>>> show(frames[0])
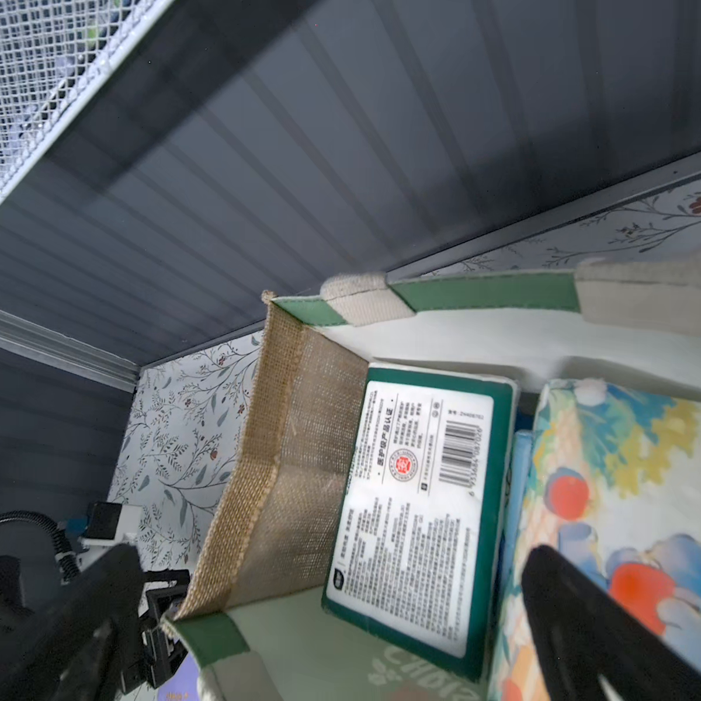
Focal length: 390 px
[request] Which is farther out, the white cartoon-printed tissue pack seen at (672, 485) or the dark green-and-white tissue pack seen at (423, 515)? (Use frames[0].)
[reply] dark green-and-white tissue pack
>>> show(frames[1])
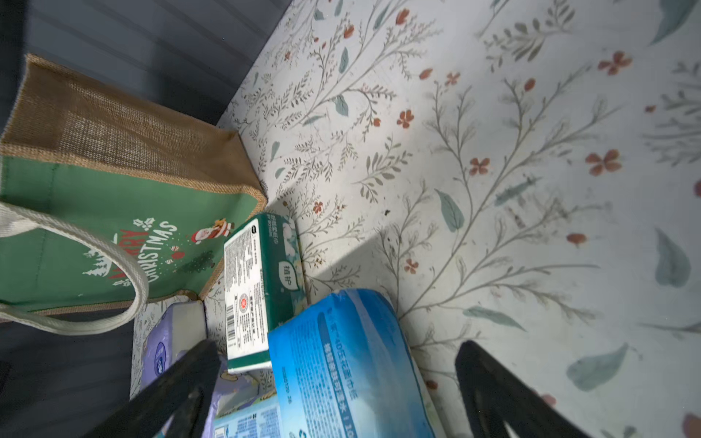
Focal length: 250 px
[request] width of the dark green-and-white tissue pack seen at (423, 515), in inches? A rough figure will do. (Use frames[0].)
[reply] 3
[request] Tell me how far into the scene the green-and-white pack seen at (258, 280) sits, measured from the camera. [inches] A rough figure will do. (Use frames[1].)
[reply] 10
